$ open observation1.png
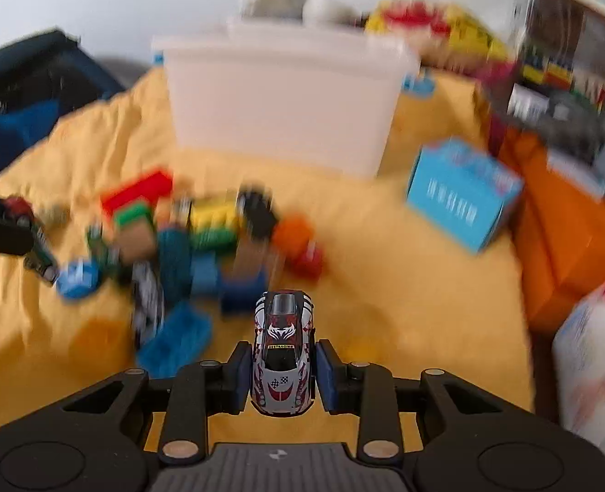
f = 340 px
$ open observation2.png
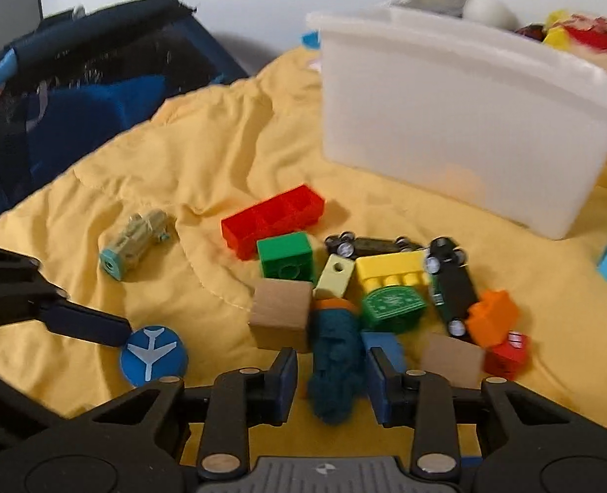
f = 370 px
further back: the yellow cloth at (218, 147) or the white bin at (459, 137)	yellow cloth
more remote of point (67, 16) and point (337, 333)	point (67, 16)
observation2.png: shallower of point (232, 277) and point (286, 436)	point (286, 436)
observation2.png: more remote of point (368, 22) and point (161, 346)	point (368, 22)
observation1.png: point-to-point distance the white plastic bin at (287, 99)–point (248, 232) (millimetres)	140
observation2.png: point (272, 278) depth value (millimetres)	190
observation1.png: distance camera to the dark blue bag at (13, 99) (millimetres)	536
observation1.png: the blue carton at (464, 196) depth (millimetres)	285
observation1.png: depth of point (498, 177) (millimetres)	292
